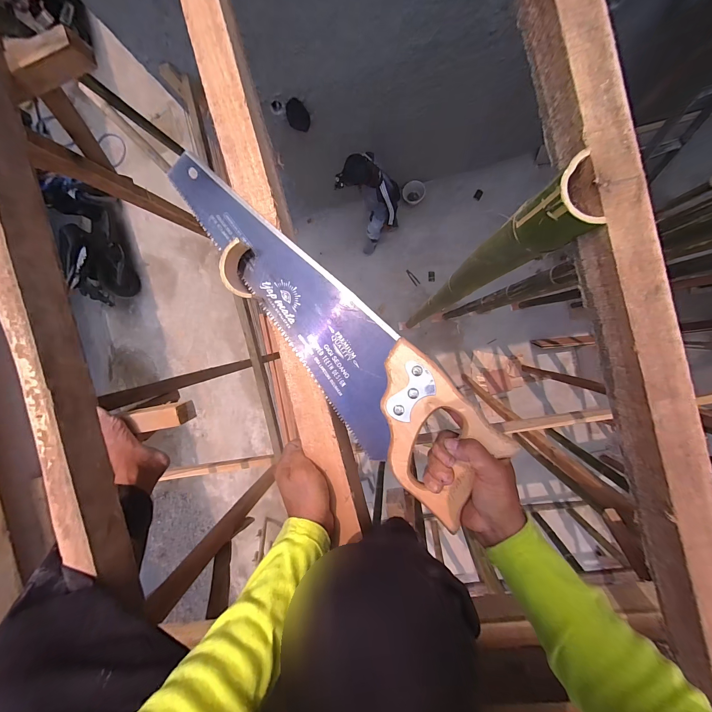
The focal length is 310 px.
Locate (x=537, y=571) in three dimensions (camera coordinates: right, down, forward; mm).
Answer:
(175, 208, 296)

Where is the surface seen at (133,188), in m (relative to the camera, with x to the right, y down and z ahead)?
(-0.866, -0.651, 1.195)

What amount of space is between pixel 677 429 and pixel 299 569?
0.44 metres

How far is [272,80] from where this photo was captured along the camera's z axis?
2.13m

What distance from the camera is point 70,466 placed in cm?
44.9

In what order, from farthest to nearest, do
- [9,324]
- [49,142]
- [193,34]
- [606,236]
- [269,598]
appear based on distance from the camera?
1. [49,142]
2. [9,324]
3. [193,34]
4. [606,236]
5. [269,598]

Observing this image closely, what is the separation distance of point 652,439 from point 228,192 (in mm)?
580

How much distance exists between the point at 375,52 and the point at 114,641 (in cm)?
291.3

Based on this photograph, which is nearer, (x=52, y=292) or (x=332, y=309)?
(x=332, y=309)

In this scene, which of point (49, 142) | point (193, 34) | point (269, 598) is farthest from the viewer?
point (49, 142)

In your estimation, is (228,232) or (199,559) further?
(199,559)

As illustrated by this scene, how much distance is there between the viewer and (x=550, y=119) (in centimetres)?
37.3

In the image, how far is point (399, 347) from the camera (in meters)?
0.34

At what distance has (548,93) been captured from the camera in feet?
1.20

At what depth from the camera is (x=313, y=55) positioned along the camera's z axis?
2.05 metres

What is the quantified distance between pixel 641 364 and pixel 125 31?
2.62 m

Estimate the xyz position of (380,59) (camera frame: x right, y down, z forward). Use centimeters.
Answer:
(16.6, -198.5, 205.6)

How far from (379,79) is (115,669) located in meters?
2.99

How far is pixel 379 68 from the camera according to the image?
210.4cm

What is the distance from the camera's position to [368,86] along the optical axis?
2.22 meters

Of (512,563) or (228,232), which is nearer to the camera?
(512,563)

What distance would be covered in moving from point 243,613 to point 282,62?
2.87 metres

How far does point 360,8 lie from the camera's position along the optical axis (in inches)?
72.75
